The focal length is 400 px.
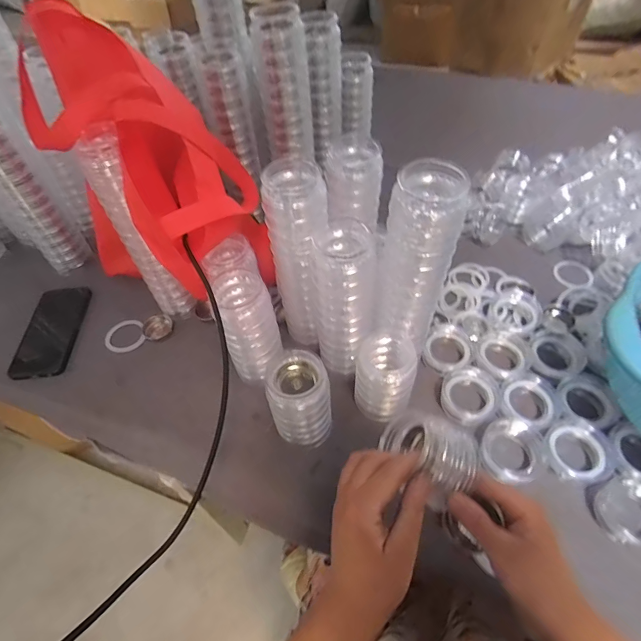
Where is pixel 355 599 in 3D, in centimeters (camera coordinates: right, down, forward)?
(2.3, 18.4, 26.2)

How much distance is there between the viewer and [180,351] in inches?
22.86

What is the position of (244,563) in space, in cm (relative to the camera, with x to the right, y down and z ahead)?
(-19.2, 61.7, 101.1)

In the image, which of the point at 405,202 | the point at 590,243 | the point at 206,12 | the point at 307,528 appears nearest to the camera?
the point at 405,202

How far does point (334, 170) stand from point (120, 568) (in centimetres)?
115.0

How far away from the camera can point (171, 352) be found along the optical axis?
0.582 meters

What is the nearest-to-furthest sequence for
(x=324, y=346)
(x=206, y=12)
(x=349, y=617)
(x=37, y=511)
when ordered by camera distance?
(x=349, y=617)
(x=324, y=346)
(x=206, y=12)
(x=37, y=511)

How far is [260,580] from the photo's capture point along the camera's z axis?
0.992 metres

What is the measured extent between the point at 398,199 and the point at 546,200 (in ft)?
1.508

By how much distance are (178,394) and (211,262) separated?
19.2cm

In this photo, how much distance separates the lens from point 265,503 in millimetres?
460

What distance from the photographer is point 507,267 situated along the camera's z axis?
0.680 meters

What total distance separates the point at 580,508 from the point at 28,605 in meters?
1.257

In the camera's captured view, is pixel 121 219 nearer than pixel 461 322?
Yes

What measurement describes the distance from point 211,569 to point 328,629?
90.7cm

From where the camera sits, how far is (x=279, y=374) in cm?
42.8

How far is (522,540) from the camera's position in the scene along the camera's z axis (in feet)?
0.930

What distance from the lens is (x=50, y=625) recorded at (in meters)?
0.974

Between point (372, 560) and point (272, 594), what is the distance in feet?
2.923

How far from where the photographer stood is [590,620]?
27.4cm

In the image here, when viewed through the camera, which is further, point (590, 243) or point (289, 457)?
point (590, 243)

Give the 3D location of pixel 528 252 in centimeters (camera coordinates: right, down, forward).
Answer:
(34.8, -11.4, 66.5)

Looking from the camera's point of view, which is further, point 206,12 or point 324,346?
point 206,12
